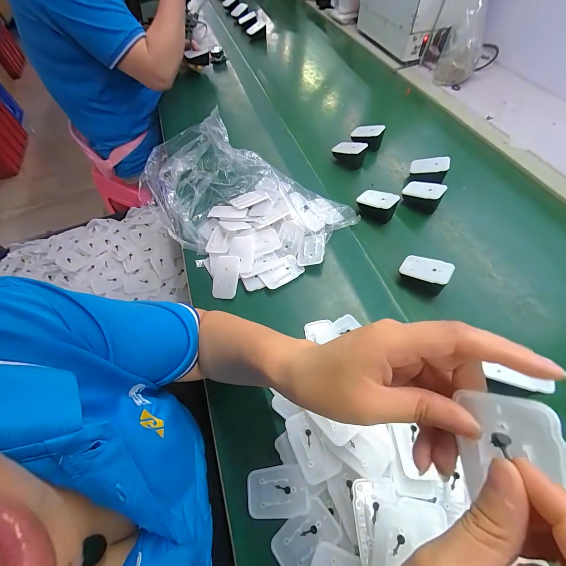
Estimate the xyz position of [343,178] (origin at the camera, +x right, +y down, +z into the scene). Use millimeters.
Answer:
(135, -234, 626)

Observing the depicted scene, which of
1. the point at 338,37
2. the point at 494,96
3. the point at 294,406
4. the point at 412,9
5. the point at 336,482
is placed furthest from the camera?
the point at 338,37

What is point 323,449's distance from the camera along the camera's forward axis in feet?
1.005

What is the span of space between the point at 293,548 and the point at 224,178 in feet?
1.859

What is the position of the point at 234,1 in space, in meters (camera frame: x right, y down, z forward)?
(-0.201, -1.162, 1.151)

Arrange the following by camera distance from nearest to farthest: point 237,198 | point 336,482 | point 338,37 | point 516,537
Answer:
point 516,537 < point 336,482 < point 237,198 < point 338,37

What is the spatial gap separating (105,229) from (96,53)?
391mm

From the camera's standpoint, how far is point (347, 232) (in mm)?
504

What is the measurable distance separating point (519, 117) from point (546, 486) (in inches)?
34.62

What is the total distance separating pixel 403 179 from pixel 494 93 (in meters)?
0.402

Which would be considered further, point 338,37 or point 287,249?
point 338,37

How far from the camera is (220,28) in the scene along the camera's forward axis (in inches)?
41.95

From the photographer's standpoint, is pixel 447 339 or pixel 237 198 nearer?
pixel 447 339

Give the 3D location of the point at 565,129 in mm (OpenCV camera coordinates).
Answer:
(659, -357, 650)

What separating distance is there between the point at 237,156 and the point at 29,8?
54.2cm

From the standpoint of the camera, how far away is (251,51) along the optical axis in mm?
1148

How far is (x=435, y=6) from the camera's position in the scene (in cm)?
72.6

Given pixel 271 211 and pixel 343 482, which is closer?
pixel 343 482

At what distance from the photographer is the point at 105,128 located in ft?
2.488

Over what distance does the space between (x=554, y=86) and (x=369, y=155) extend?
0.677m

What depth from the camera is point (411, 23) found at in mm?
765

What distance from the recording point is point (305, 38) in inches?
45.62

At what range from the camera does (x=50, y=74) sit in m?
0.656
